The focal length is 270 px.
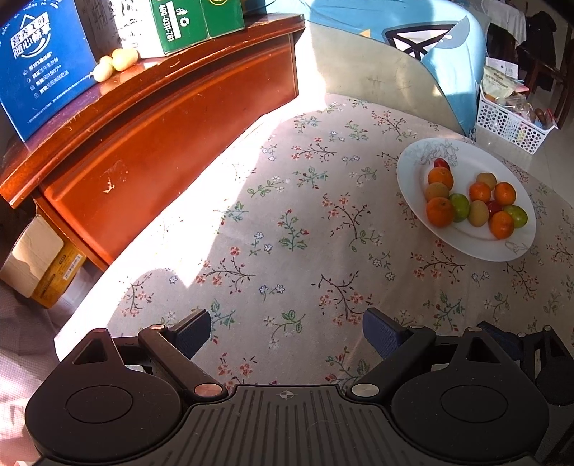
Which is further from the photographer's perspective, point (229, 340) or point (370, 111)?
point (370, 111)

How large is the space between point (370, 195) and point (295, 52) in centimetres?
32.1

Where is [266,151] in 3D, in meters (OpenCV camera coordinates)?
(-0.031, -0.135, 0.359)

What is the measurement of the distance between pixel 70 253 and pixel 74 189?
0.703ft

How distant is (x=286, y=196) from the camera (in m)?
0.310

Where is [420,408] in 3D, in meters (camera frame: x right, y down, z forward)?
(0.031, 0.038, 0.049)

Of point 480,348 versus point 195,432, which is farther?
point 480,348

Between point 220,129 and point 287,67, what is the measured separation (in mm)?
182

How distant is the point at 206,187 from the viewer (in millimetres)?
333

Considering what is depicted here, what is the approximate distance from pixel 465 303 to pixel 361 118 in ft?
1.035

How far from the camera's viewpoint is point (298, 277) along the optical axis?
0.251m

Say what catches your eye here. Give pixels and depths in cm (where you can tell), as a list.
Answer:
- red-brown wooden cabinet (172,118): 27.6 cm
- white plate (416,168): 30.0 cm
- blue box (39,60)
- white basket (509,125)
- green box (187,21)

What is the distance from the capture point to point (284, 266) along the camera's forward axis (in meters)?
0.259

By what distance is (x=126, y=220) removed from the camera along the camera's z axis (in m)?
0.285

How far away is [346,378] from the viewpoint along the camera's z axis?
192mm

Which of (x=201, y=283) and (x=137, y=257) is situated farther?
(x=137, y=257)

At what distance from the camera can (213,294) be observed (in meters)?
0.248

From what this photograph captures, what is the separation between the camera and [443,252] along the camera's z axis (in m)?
0.246
